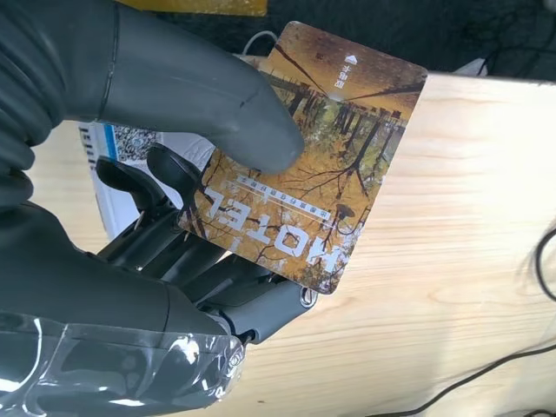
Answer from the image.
> distance from camera to the room key card @ <311, 156>?
129 millimetres
> The surface at <379, 399> — depth?
374 millimetres
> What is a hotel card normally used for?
It is normally used to unlock a hotel room door.
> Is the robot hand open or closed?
Partly closed, gripping a card
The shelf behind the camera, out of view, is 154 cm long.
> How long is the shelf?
The shelf is 154 cm long.
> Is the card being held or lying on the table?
Being held
